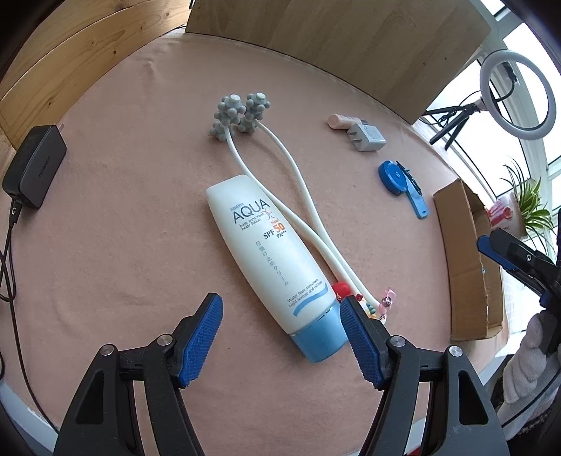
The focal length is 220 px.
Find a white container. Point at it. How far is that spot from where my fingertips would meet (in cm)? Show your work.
Where the fingertips would meet: at (280, 295), depth ≈ 13.1 cm
White container: at (273, 259), depth ≈ 13.2 cm
Ahead = object depth - fingertip depth = 13.2 - 13.1 = 0.1 cm
Right of the fingertips ≈ -0.4 cm
Down from the fingertips ≈ -2.3 cm
Total distance = √(ahead² + right² + down²) = √(0.1² + (-0.4)² + (-2.3)²) = 2.3 cm
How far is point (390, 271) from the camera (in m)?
0.20
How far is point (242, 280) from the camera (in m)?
0.15
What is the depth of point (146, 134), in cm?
15.1
